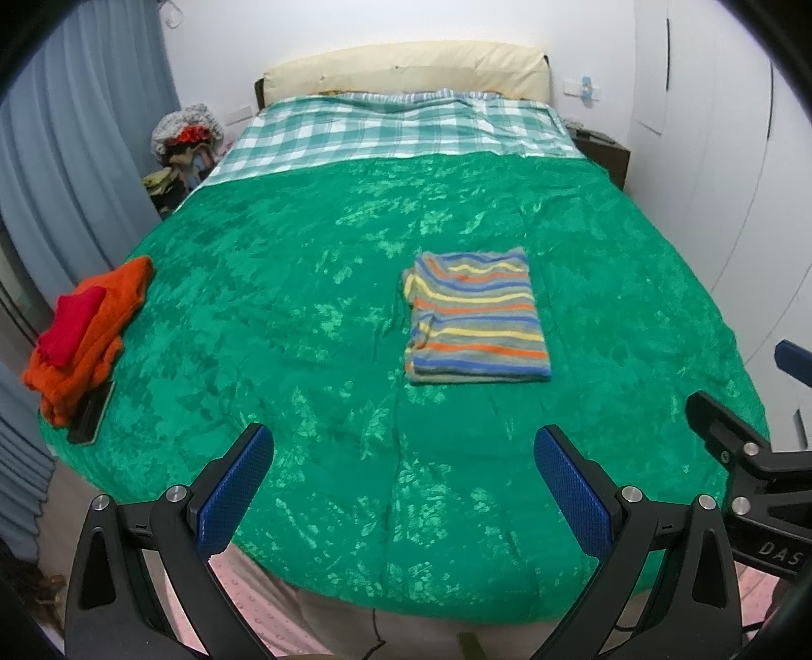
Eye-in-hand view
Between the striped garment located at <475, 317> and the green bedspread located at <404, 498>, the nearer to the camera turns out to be the green bedspread.
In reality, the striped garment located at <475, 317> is 18.5cm wide.
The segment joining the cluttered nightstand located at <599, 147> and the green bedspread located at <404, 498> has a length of 185.3cm.
